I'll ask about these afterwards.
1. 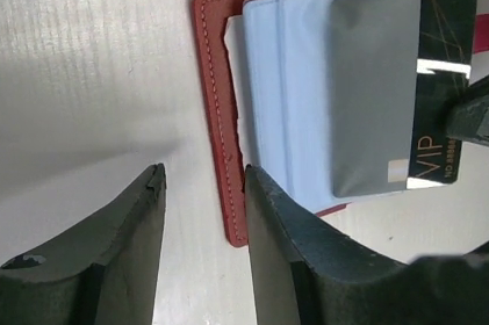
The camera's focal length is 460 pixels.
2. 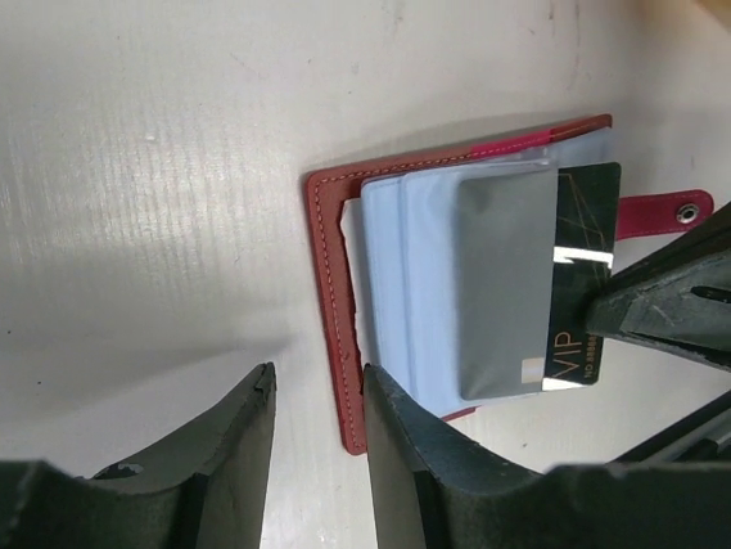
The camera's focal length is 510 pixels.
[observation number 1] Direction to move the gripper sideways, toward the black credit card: right.
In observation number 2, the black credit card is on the right.
